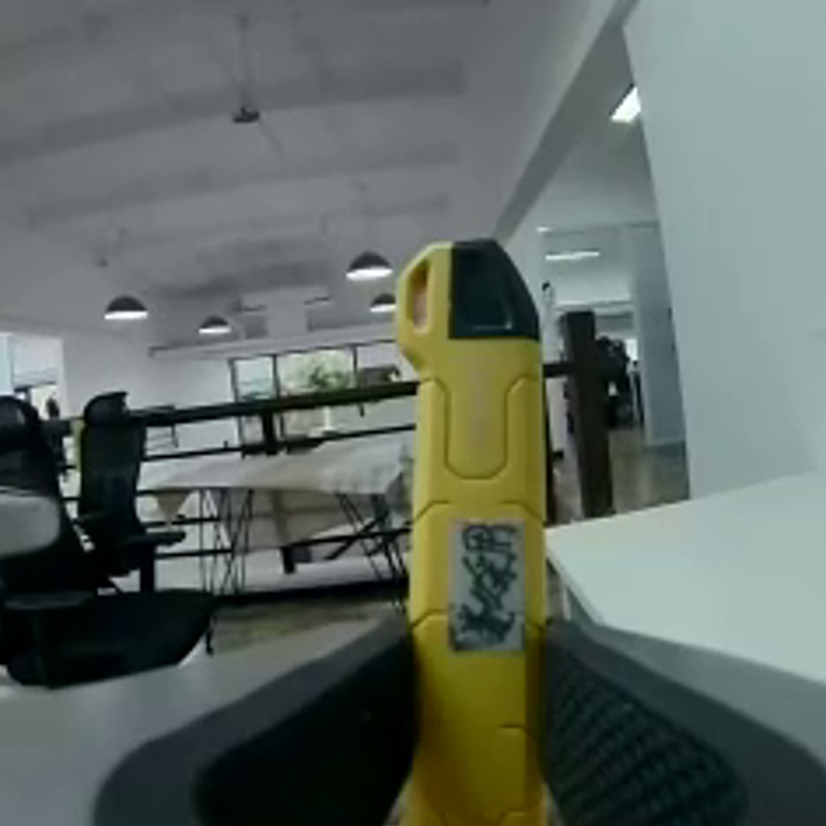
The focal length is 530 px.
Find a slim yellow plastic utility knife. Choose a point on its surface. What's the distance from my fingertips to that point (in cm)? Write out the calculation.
Where the fingertips would meet: pixel (445, 609), depth ≈ 10.7 cm
Slim yellow plastic utility knife: pixel (474, 789), depth ≈ 9.1 cm
Ahead = object depth - fingertip depth = 9.1 - 10.7 = -1.6 cm
Right of the fingertips ≈ 0.6 cm
Down from the fingertips ≈ 3.4 cm
Total distance = √(ahead² + right² + down²) = √((-1.6)² + 0.6² + 3.4²) = 3.8 cm
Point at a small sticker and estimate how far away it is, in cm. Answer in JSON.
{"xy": [488, 547], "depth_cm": 10.3}
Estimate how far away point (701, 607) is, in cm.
56.8
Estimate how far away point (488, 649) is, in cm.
9.8
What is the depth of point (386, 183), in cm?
607.8
